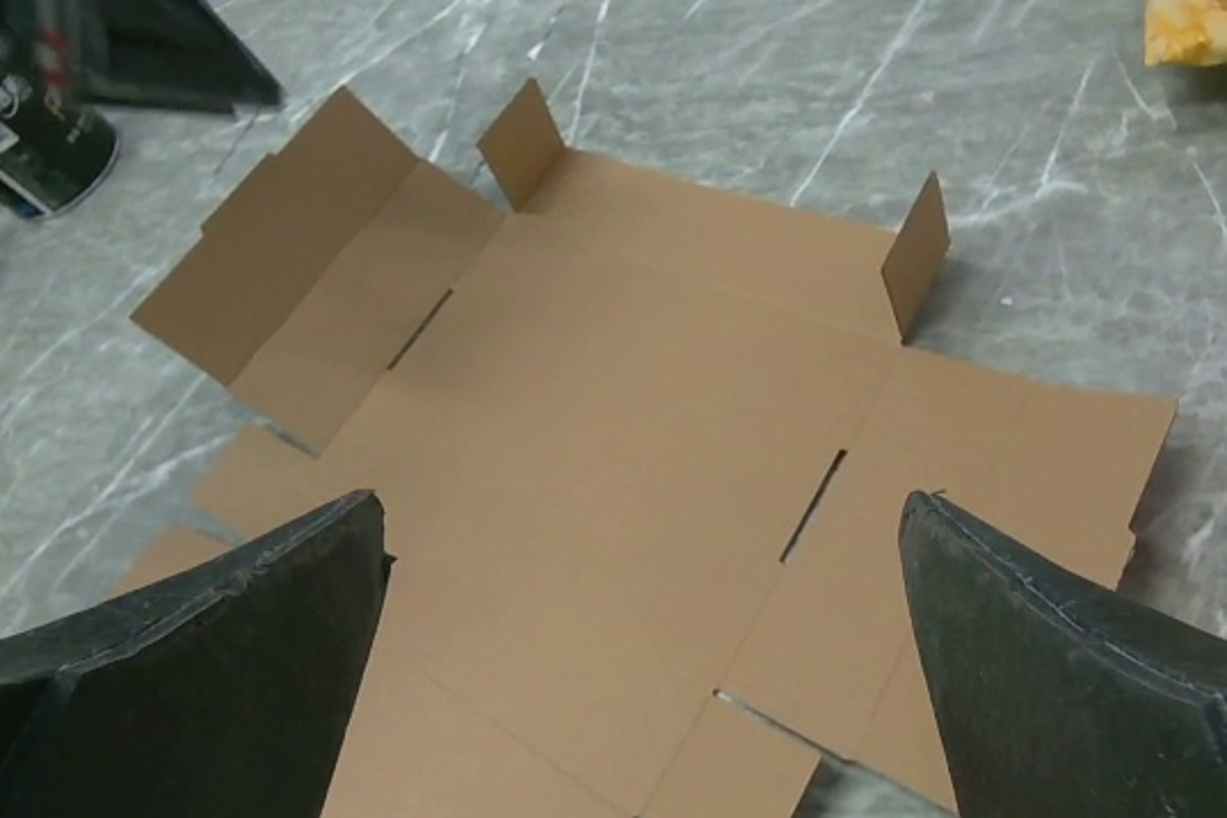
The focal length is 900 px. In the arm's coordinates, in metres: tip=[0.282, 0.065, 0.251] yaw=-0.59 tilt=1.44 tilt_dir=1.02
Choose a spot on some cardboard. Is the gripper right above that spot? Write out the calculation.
Cardboard: pixel (634, 405)
Going straight down, the gripper lands at: (834, 772)
Gap right in the image ~ -0.086 m
Gap up in the image ~ 0.178 m
Image right, in the arm's axes = (cos(yaw), sin(yaw)) = (cos(-0.59), sin(-0.59)) = (0.831, -0.556)
Image up, in the arm's axes = (-sin(yaw), cos(yaw)) = (0.556, 0.831)
Move = gap right * image right + gap up * image up = -0.086 * (0.831, -0.556) + 0.178 * (0.556, 0.831) = (0.028, 0.196) m
Target = tip + move = (0.282, 0.065) + (0.028, 0.196) = (0.310, 0.261) m
Length of the move = sqrt(0.028**2 + 0.196**2) = 0.198 m
Lined up (within 0.02 m)? 0.198 >= 0.02, so no
